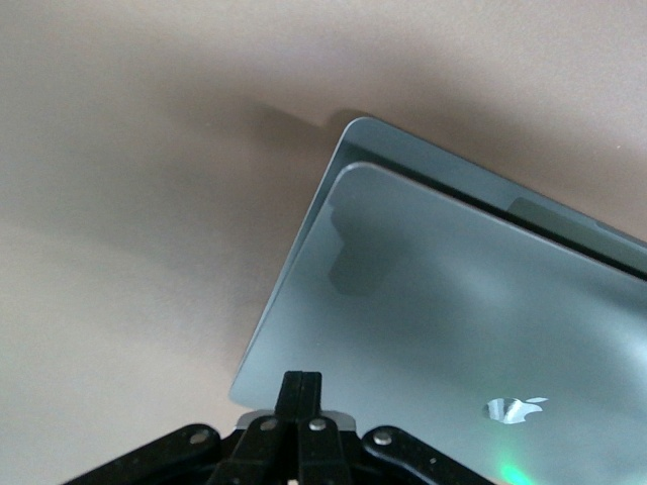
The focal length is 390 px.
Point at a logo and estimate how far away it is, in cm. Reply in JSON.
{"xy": [503, 409], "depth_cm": 26.3}
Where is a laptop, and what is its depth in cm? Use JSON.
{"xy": [466, 312], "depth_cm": 22.1}
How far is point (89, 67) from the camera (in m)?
0.165
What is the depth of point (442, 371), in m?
0.247
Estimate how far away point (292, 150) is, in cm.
18.0
